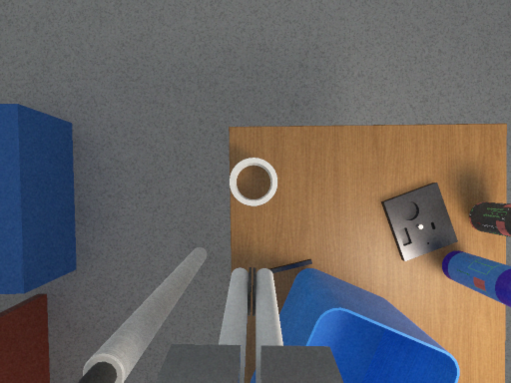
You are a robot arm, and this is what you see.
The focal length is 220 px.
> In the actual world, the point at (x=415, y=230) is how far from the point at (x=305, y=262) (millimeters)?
249
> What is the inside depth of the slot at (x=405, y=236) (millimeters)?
9
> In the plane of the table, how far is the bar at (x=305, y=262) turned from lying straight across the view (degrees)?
13
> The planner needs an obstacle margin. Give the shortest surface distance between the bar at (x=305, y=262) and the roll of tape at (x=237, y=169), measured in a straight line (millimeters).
147
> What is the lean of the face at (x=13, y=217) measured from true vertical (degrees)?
90
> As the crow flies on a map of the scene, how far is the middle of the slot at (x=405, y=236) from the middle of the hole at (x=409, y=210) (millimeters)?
57
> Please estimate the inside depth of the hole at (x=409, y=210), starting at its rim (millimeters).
8
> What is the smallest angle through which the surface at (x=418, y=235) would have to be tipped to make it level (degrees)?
0
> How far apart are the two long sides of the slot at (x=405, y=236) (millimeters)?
20
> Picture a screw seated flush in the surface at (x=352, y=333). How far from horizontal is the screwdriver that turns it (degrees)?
90
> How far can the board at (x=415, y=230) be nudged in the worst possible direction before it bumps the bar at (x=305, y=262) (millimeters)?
190
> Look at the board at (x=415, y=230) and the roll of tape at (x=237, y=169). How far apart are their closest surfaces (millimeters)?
239
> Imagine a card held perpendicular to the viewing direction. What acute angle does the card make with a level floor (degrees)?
1
